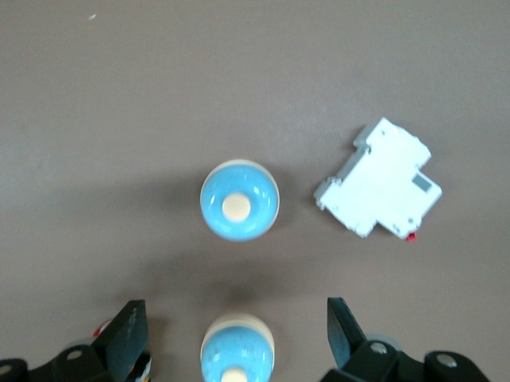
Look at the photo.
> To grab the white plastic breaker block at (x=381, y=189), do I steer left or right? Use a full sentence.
From the hand's current position, the white plastic breaker block at (x=381, y=189) is to the right.
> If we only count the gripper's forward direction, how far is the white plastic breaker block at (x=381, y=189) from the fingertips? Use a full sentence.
The forward distance from the fingertips along the gripper's axis to the white plastic breaker block at (x=381, y=189) is 6 centimeters.
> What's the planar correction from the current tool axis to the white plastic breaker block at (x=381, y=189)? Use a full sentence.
The alignment correction needed for the white plastic breaker block at (x=381, y=189) in the tool frame is 10 centimeters to the right and 6 centimeters up.
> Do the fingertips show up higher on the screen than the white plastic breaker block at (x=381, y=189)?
No.
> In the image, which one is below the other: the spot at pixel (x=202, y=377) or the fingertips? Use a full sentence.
The spot at pixel (x=202, y=377) appears below the fingertips in the image.
